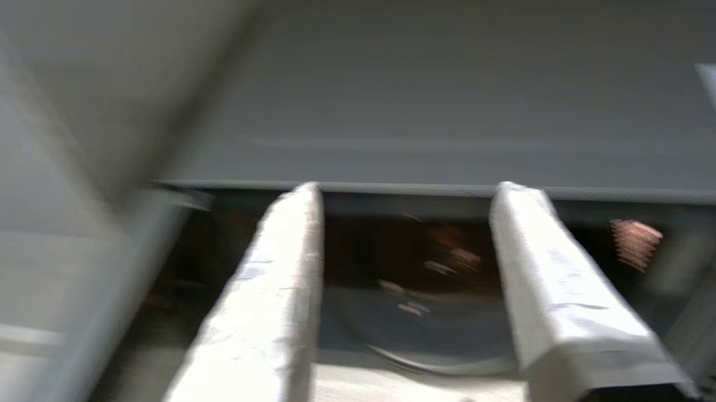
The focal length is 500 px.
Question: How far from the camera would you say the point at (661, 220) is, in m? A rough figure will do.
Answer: 0.28

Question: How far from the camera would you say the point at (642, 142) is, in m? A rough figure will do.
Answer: 0.31

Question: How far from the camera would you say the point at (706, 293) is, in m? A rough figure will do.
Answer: 0.32

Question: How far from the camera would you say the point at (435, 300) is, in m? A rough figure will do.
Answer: 0.50

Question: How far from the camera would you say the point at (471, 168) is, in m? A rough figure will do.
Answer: 0.30

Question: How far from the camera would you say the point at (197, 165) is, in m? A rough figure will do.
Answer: 0.32

